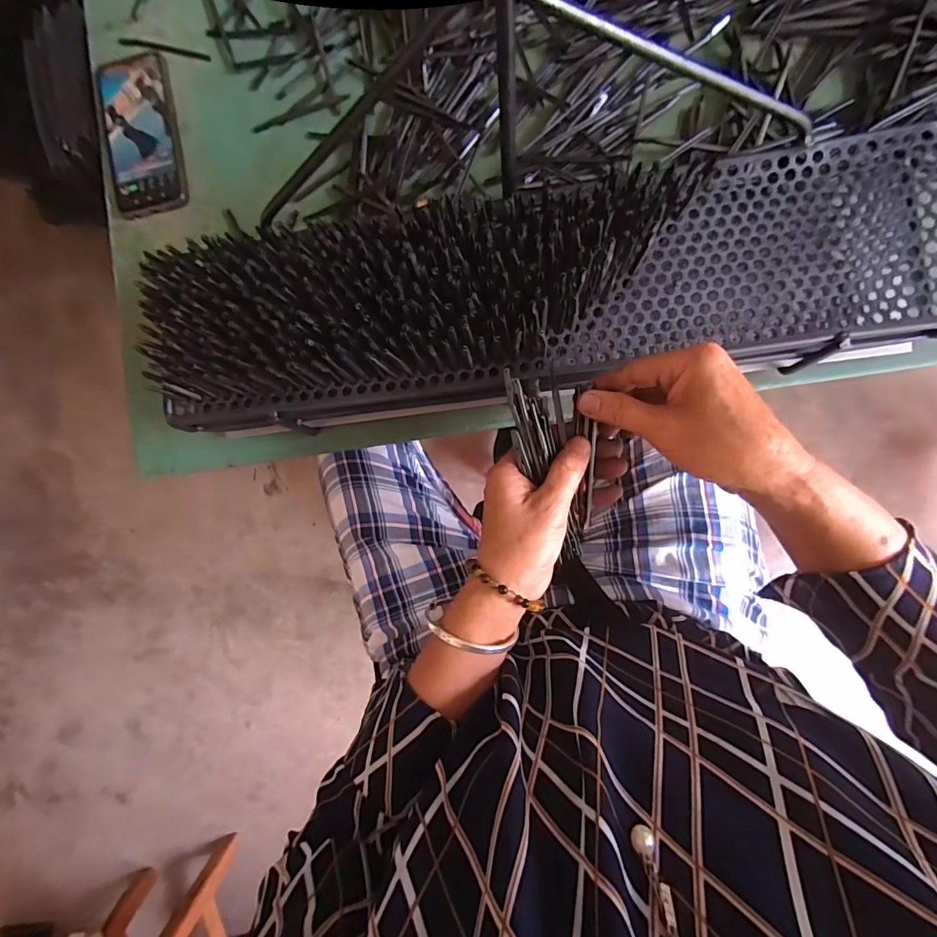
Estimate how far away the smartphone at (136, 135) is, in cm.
46.6
